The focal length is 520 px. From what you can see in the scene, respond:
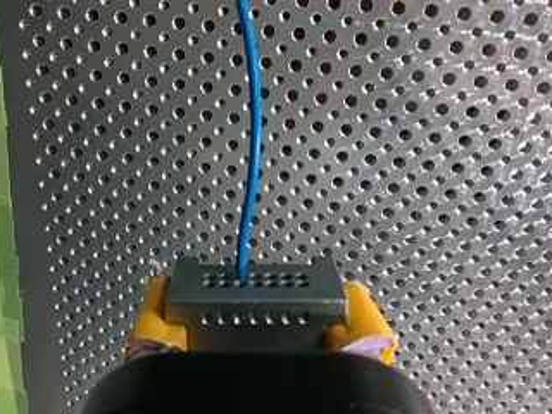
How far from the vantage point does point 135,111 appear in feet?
1.23

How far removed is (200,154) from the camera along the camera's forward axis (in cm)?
38.6

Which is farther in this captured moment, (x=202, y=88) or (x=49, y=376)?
(x=49, y=376)

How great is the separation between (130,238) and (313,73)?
19.9 cm

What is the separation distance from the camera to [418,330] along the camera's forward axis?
438 mm

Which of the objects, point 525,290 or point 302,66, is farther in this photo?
point 525,290

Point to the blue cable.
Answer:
(252,145)

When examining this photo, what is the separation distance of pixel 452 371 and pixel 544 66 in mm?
257

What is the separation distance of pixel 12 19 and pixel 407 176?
11.77 inches

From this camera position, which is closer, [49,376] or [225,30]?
[225,30]

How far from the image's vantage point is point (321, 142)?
375mm

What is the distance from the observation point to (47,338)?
0.48m

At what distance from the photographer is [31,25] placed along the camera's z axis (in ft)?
1.17

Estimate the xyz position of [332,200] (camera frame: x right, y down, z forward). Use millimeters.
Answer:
(42, -4, 394)

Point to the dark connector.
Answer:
(256, 290)

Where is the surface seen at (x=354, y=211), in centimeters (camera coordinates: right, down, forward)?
(5.9, 0.3, 39.6)

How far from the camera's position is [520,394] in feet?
1.50

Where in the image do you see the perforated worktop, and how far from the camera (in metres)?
[440,173], 0.378 metres

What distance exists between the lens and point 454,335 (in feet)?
1.43

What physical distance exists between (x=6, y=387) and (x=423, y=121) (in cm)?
47.0
